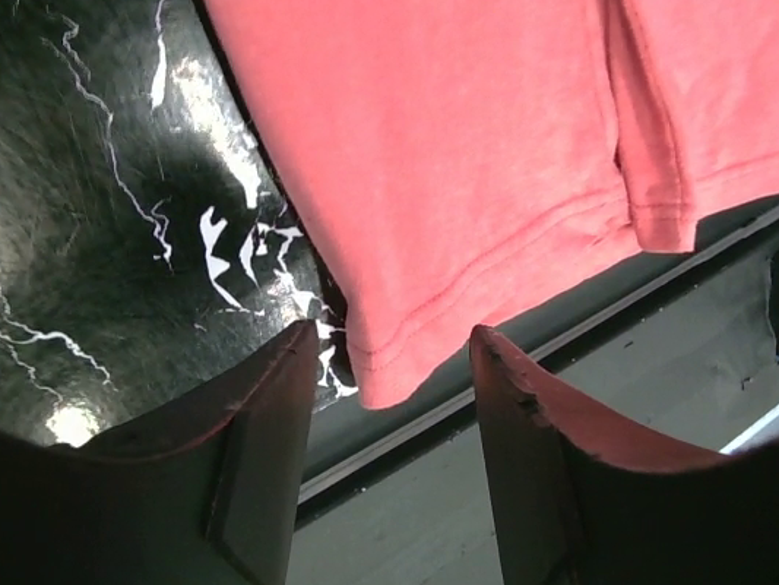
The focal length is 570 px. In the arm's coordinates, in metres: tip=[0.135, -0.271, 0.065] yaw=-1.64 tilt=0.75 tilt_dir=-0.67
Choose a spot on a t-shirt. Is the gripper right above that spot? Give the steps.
T-shirt: pixel (504, 101)
Where the gripper would land: (319, 284)
Gap right in the image ≈ 0.070 m
Gap up in the image ≈ 0.062 m
Image right, in the arm's axes = (cos(yaw), sin(yaw)) = (cos(-1.64), sin(-1.64)) = (-0.069, -0.998)
Image up, in the arm's axes = (-sin(yaw), cos(yaw)) = (0.998, -0.069)
Move = gap right × image right + gap up × image up = 0.070 × (-0.069, -0.998) + 0.062 × (0.998, -0.069) = (0.057, -0.074) m
New position = tip + move = (0.135, -0.271) + (0.057, -0.074) = (0.192, -0.345) m
Length of the move = √(0.057² + (-0.074)²) = 0.093 m
Lined up (within 0.02 m)? 0.093 ≥ 0.02, so no
